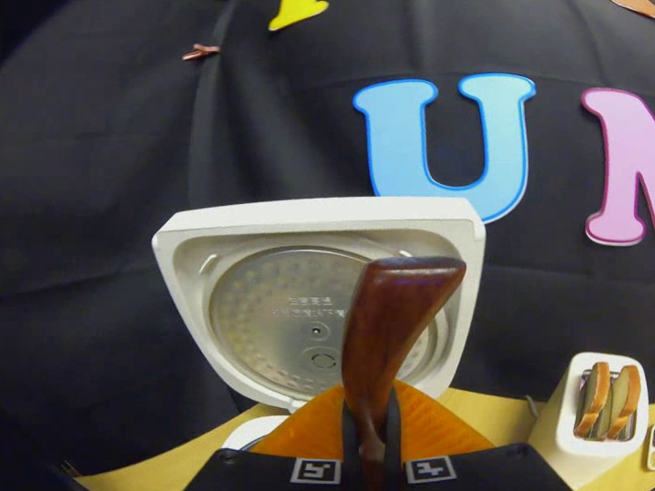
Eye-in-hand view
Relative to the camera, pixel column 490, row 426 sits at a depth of 327 mm.
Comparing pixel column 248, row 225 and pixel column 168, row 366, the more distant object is pixel column 168, row 366.
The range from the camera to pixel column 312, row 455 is 70 mm.
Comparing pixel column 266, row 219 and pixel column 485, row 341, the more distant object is pixel column 485, row 341.
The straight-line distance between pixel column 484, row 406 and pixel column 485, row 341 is 158 mm.
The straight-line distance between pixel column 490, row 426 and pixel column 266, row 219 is 480 mm.
